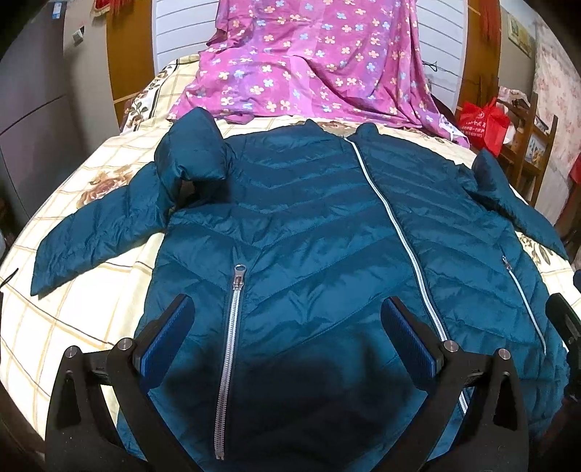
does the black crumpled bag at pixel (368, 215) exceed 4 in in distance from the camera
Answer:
not in this picture
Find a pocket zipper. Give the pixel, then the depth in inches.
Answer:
(232, 326), 6.3 in
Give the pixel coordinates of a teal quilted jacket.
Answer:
(312, 232)
